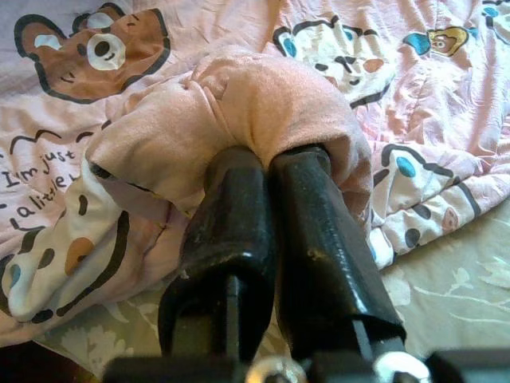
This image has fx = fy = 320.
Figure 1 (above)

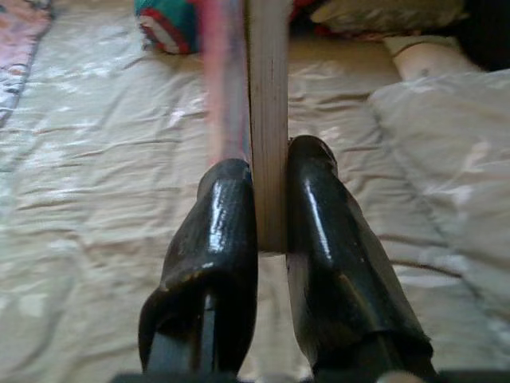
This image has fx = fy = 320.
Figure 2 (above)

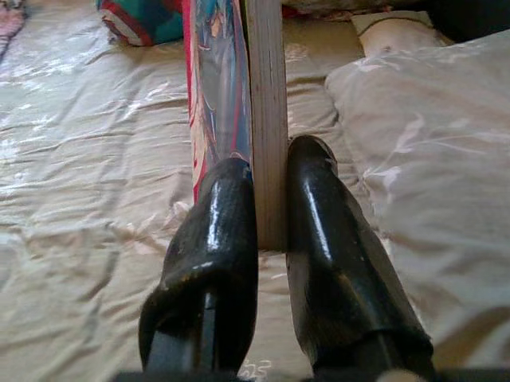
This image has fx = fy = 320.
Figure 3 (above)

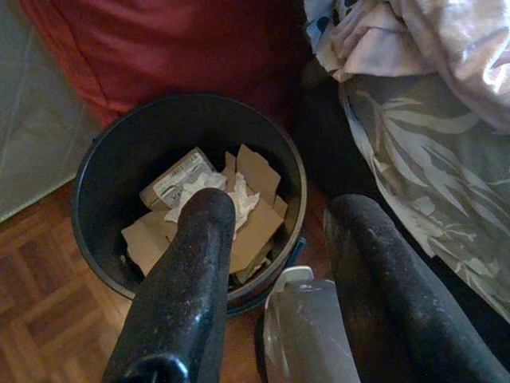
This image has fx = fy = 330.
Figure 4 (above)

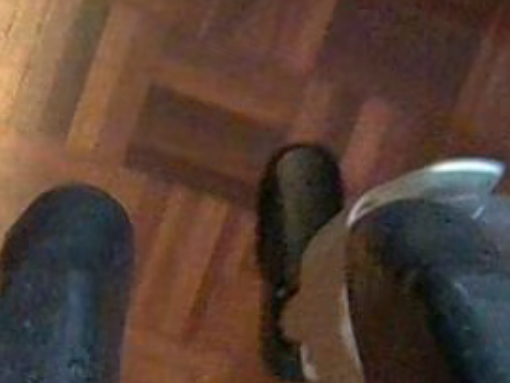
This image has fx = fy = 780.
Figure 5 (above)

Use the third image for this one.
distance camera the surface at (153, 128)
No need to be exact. Maybe 655 millimetres.
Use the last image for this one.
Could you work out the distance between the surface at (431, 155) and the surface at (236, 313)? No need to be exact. Best guess: 214 millimetres.
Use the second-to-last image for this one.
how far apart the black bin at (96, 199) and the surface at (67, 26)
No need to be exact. Around 211 millimetres.
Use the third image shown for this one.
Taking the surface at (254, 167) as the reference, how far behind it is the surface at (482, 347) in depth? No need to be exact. Looks like 187 millimetres.
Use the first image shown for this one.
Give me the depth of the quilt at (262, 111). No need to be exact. I'd estimate 89 millimetres.
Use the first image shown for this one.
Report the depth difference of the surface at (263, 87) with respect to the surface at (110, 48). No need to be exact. Roughly -351 millimetres.
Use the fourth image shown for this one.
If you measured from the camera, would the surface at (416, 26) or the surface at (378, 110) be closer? That's the surface at (416, 26).
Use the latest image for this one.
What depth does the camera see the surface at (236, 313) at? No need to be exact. 668 millimetres.
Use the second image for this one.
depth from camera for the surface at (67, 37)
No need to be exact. 944 millimetres, roughly.
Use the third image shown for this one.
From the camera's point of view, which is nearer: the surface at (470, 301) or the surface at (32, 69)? The surface at (470, 301) is closer.
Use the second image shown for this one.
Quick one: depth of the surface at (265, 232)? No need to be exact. It's 84 millimetres away.
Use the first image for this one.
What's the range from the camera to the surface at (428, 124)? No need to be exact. Depth: 421 millimetres.
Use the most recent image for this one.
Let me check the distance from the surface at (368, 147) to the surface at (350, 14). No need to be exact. I get 113 millimetres.
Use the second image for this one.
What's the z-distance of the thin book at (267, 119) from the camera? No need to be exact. Roughly 83 millimetres.
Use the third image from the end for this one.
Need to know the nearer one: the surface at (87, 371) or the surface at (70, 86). The surface at (87, 371) is nearer the lens.
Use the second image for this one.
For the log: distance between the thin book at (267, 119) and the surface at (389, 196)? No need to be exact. roughly 508 millimetres
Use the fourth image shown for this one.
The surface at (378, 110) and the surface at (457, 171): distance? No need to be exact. 118 millimetres
